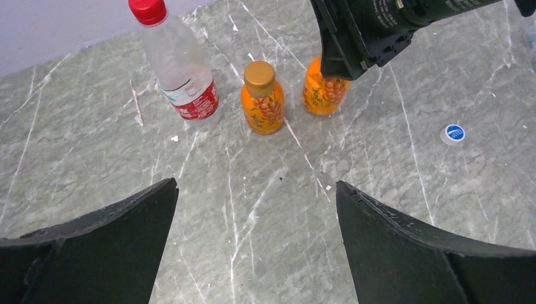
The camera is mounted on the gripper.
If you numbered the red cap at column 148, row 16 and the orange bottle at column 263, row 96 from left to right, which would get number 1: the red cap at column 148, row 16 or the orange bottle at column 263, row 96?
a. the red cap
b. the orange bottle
a.
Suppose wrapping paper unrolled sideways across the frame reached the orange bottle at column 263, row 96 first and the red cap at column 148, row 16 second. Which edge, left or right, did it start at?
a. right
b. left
a.
